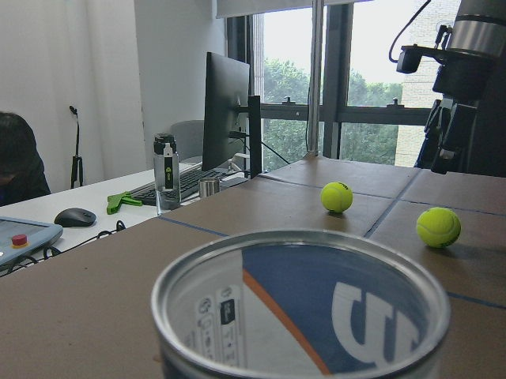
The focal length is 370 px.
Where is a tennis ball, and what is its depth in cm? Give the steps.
Pixel: (438, 225)
Opposite edges: (438, 207), (438, 247)
Size in the image = 247 - 207 = 40 px
Physical size ≈ 6.6 cm
Distance = focal length × physical size / size in the image = 370 × 6.6 / 40 = 61.0 cm
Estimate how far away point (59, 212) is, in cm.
109.3
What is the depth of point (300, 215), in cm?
77.5
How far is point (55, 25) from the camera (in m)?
2.366
